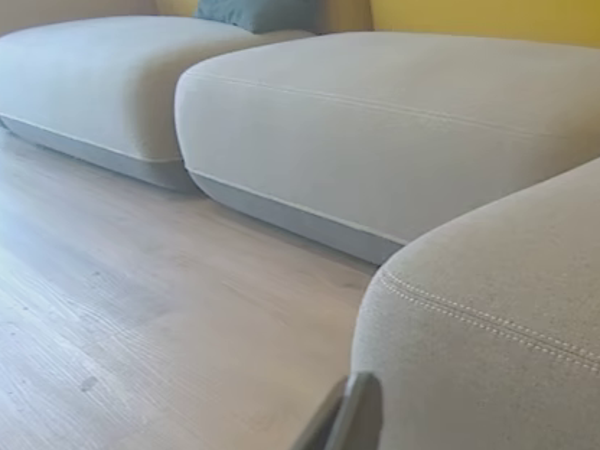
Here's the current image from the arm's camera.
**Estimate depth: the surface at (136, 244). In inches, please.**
The depth is 64.5 in.

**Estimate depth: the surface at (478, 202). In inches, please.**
The depth is 39.9 in.

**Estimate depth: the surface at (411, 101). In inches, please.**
The depth is 43.4 in.

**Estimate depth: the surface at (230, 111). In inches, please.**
The depth is 58.9 in.

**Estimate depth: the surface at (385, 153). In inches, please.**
The depth is 45.5 in.

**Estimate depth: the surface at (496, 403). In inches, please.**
The depth is 18.8 in.

